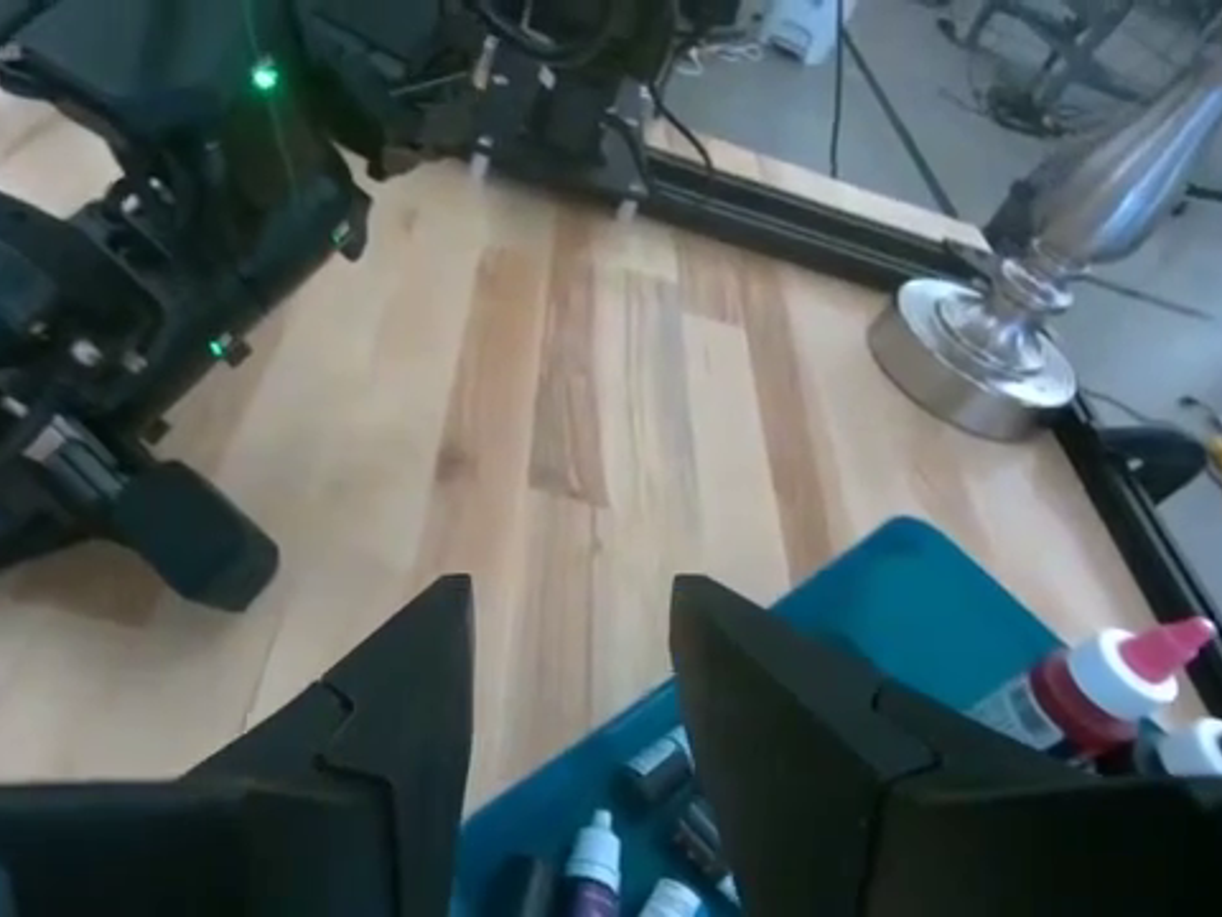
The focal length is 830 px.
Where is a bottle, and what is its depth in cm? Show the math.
Position in the image: (1070, 709)
Edges: (1080, 646), (1122, 741)
Apparent size = sqrt((1122 - 1080)^2 + (741 - 646)^2) = 104 px
True size ≈ 3.3 cm
Distance = focal length * true size / apparent size = 830 * 3.3 / 104 = 26.3 cm
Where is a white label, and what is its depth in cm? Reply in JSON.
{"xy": [1014, 699], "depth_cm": 29.2}
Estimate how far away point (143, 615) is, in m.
0.291
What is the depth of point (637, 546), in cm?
37.8
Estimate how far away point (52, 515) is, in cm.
27.1
